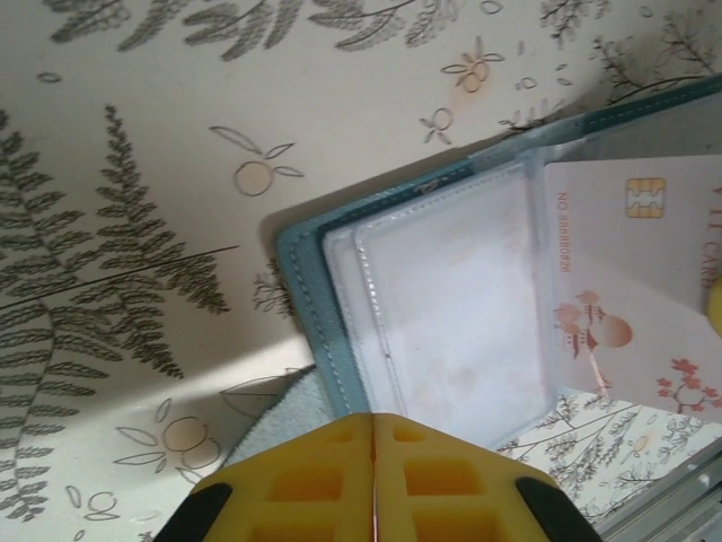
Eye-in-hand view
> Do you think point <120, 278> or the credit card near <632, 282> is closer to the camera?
Point <120, 278>
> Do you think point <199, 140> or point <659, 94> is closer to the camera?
Point <199, 140>
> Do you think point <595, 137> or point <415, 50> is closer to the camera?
Point <415, 50>
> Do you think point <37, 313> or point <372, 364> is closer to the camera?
Point <37, 313>
